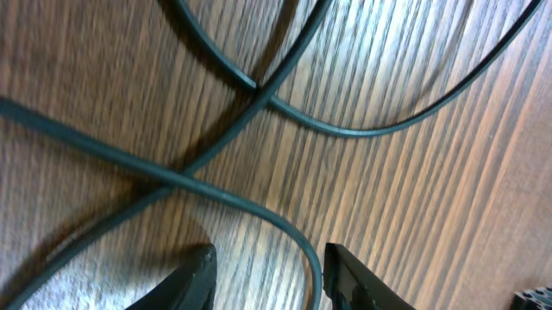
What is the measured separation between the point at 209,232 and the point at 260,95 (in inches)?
1.99

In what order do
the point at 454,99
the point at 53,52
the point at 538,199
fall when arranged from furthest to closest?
the point at 538,199, the point at 454,99, the point at 53,52

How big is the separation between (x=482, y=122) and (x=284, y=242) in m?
0.120

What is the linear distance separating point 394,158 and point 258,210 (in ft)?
0.220

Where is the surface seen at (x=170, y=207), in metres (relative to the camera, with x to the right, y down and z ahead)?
(-0.033, 0.017, 0.090)

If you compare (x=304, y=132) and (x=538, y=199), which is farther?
(x=538, y=199)

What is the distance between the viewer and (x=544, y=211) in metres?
0.195

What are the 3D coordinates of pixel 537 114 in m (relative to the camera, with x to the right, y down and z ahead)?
(0.154, -0.023, 0.162)

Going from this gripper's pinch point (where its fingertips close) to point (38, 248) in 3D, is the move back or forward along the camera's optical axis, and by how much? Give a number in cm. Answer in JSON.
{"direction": "back", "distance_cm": 1.7}

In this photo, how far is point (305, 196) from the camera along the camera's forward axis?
0.110m

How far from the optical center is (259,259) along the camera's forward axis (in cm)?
10.9

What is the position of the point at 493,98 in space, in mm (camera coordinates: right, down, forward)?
(113, -28, 142)

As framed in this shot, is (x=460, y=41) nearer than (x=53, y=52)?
No

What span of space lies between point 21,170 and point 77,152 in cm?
1.3

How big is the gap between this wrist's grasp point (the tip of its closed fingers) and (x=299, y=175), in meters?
0.031

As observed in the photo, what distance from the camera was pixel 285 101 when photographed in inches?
3.81

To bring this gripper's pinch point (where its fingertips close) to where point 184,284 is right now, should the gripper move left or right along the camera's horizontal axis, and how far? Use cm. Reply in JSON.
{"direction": "left", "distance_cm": 2.1}

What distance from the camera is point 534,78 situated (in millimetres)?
152

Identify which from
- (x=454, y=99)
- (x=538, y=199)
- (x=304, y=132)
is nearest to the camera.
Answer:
(x=304, y=132)

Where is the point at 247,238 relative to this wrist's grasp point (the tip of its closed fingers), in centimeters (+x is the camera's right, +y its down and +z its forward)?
(-1.0, -0.3, 0.9)

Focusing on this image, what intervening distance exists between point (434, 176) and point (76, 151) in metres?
0.148

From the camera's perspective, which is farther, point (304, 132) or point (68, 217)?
point (304, 132)

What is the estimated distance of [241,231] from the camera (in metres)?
0.102

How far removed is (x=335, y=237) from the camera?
0.400 feet

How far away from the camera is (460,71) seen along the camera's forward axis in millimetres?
127

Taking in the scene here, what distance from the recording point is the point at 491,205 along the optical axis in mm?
166
